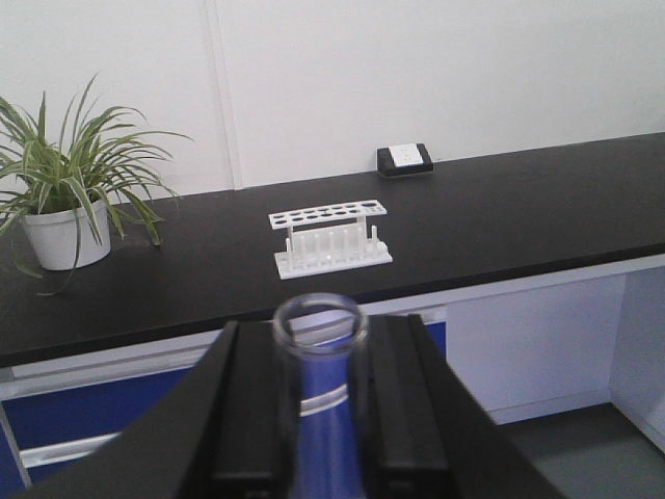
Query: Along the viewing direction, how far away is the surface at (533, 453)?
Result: 58 in.
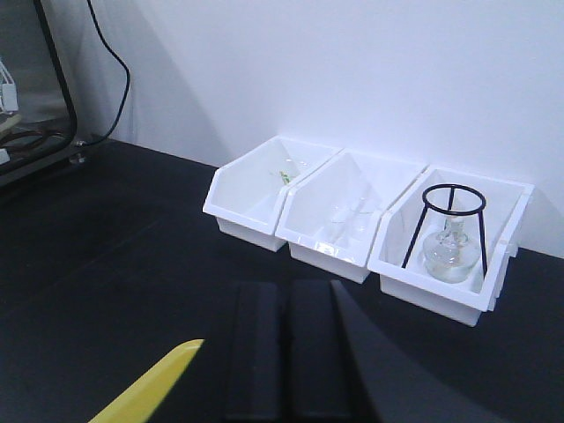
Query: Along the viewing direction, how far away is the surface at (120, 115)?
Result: 48 in.
